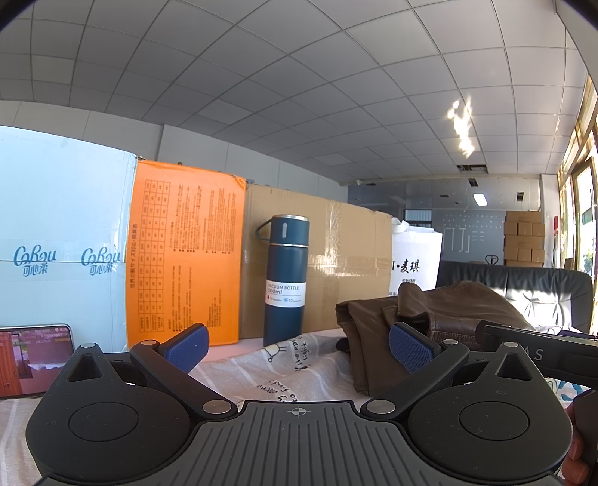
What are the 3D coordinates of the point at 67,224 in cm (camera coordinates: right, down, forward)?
(-25.5, -3.6, 22.7)

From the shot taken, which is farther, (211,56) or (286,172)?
(286,172)

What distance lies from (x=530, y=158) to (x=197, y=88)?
15.670ft

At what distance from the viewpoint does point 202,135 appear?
3882 mm

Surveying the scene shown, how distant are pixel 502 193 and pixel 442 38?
4256mm

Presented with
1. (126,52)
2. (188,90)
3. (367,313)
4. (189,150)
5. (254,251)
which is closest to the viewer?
(367,313)

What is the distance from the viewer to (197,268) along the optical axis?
41.4 cm

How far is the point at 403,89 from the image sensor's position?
2368mm

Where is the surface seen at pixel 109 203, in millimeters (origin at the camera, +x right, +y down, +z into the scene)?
(-226, -64, 272)

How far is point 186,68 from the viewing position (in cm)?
216.2

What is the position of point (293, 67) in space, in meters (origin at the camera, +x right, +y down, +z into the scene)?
(-0.060, -1.820, 2.230)

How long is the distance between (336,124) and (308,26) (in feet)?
6.035

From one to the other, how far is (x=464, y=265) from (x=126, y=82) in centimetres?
365.8

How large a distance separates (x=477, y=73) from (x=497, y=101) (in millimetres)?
566

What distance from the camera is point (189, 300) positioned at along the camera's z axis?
0.406 metres

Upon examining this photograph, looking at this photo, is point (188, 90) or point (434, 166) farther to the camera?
point (434, 166)

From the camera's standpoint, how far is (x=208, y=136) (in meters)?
3.953

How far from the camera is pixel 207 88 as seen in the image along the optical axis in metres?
2.572

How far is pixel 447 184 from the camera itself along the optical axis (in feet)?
16.654

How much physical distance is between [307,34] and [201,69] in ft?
3.761

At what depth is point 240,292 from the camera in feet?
1.546

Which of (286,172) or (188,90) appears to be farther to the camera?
(286,172)

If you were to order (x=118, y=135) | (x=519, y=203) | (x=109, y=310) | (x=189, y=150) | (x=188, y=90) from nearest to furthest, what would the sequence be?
(x=109, y=310), (x=188, y=90), (x=118, y=135), (x=189, y=150), (x=519, y=203)
